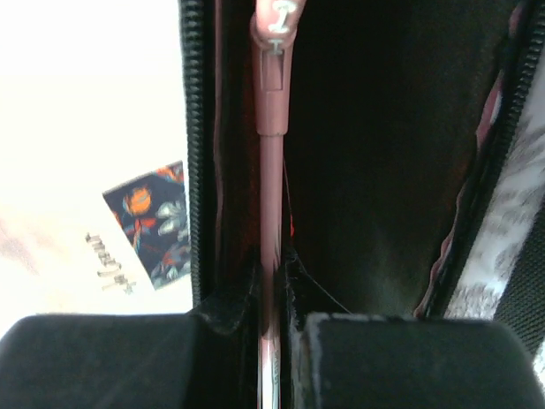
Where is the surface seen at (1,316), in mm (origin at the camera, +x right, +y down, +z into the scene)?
(-236, 98, 298)

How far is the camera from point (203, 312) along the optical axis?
7.8 cm

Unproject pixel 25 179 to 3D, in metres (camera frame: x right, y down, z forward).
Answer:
(-0.199, -0.020, 0.276)

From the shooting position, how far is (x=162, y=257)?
1.276ft

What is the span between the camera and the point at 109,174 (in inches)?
12.21

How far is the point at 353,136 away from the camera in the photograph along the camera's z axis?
0.536 feet

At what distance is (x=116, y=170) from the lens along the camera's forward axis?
0.312 m

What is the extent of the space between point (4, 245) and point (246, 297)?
287mm

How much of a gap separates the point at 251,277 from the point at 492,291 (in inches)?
4.13

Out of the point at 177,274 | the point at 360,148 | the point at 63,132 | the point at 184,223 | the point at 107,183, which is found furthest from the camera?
the point at 177,274

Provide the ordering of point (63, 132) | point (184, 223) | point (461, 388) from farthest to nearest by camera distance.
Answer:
point (184, 223) > point (63, 132) > point (461, 388)

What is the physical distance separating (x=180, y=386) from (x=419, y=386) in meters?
0.025

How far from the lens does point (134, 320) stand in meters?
0.034

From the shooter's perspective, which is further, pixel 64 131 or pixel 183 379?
pixel 64 131

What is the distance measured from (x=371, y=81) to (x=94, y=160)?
24.7 cm

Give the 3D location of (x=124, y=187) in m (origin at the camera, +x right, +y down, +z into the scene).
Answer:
(-0.138, -0.016, 0.322)

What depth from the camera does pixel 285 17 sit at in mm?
87

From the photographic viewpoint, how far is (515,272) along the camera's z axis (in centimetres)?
12.7

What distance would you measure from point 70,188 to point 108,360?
31.2 centimetres

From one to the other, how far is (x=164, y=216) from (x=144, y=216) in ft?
0.068

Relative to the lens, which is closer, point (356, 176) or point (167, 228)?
point (356, 176)

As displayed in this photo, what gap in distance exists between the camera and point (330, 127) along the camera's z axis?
16.2cm

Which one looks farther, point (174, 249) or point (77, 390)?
point (174, 249)
